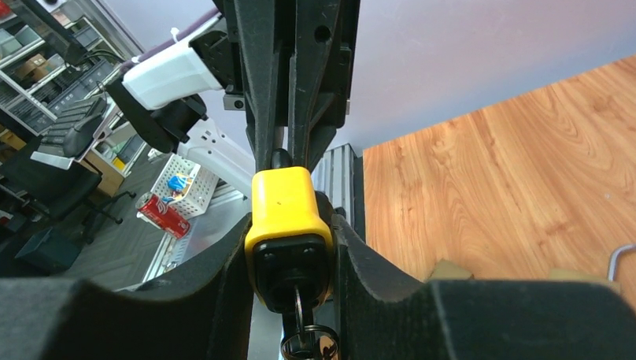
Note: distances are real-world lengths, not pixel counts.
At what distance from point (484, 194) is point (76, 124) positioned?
2.484ft

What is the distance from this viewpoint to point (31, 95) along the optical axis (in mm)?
3456

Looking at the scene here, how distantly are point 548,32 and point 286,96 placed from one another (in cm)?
69.8

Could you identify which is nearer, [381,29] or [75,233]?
[381,29]

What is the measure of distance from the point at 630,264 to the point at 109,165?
14.290ft

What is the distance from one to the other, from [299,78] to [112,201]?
13.030ft

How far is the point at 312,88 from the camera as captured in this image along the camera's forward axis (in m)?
0.154

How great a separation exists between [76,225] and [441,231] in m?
3.986

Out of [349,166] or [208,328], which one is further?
[349,166]

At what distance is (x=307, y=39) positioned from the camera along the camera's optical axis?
0.155 meters

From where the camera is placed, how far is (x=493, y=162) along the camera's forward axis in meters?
0.602

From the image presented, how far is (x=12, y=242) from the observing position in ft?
10.106

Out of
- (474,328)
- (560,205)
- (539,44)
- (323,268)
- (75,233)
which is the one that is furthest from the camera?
(75,233)

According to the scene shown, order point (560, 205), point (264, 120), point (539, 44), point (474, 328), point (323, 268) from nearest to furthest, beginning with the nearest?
point (474, 328) < point (323, 268) < point (264, 120) < point (560, 205) < point (539, 44)

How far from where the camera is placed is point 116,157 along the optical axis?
3.970 meters

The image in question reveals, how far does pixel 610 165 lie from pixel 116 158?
4489 millimetres

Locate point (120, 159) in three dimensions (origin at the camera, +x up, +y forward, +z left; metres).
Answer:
(0.248, 4.006, 2.377)

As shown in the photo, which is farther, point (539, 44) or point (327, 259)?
point (539, 44)

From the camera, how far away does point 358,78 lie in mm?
726

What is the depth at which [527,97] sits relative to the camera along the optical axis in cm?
66.9

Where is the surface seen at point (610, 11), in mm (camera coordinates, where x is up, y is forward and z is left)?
(301, 609, -522)

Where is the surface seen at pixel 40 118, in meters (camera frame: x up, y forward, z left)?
(0.676, 3.614, 3.050)

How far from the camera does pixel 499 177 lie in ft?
1.884
